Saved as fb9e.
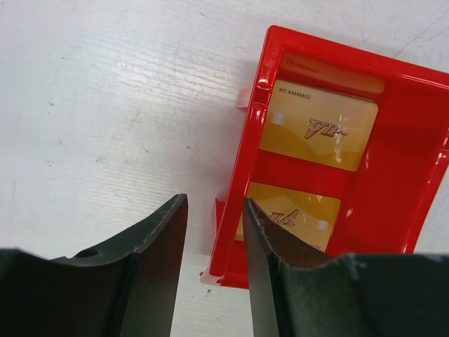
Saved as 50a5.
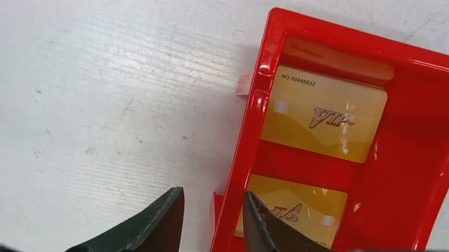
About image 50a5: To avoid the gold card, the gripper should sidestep left.
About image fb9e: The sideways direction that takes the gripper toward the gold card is right.
